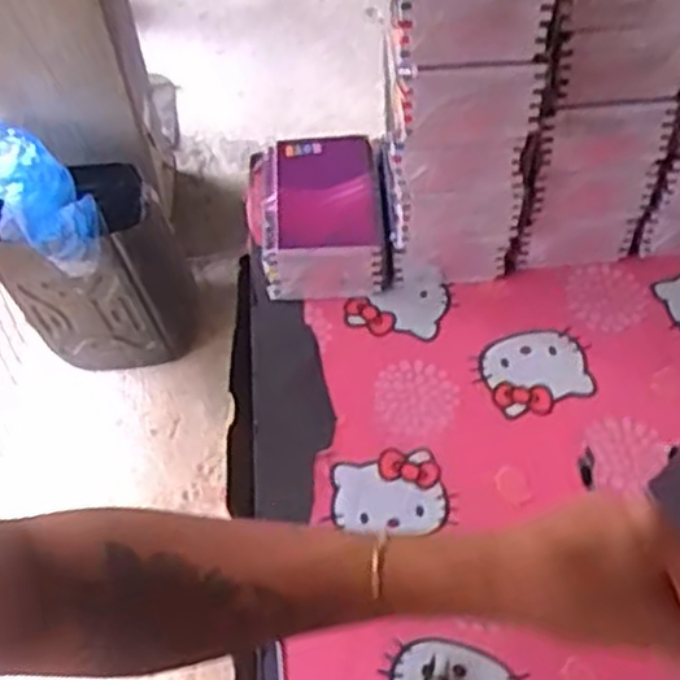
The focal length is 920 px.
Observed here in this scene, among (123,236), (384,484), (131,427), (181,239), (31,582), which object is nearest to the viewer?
(31,582)

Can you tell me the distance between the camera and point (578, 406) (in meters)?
0.694

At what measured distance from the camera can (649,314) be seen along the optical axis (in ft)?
2.448

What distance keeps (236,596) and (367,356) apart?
33.7 cm

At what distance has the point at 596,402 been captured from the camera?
2.276ft

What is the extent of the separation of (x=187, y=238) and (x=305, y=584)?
1.740 meters

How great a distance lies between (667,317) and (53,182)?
118.4 centimetres

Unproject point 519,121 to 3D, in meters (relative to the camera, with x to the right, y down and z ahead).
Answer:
(0.119, -0.144, 0.619)

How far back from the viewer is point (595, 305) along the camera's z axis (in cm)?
75.2

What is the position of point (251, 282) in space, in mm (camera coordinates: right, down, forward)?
(-75, -48, 775)

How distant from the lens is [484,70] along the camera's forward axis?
23.01 inches

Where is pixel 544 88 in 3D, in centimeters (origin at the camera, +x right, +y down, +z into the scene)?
(13.4, -16.5, 61.7)

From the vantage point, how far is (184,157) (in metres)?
2.331

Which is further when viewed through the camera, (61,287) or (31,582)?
(61,287)

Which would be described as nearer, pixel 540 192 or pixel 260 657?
pixel 260 657

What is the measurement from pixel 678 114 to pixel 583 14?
0.372 feet

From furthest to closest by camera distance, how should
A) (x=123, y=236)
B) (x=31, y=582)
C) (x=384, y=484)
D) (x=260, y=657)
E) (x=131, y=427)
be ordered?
(x=131, y=427) → (x=123, y=236) → (x=384, y=484) → (x=260, y=657) → (x=31, y=582)

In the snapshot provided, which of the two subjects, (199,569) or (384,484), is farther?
(384,484)

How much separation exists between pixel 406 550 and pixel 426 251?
0.355 meters

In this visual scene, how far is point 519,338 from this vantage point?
736 millimetres

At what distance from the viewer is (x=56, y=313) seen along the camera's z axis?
1708 mm

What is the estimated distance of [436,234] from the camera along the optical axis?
0.721 m

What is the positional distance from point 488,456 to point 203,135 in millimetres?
1826
